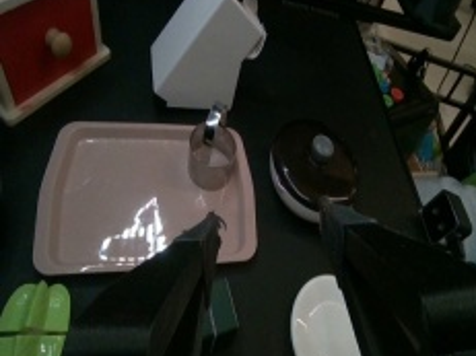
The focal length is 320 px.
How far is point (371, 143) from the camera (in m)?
0.552
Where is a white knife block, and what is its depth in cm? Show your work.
Position in the image: (196, 58)
Edges: (174, 17), (239, 64)
Span in pixels = sqrt((239 - 174)**2 + (64 - 17)**2) = 80 px
Actual span ~ 11.2 cm
Depth = focal length * actual span / span in pixels = 320 * 11.2 / 80 = 44.8 cm
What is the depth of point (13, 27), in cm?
36.5
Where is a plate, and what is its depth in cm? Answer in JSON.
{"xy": [322, 336], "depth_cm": 35.4}
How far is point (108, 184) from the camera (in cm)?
39.6
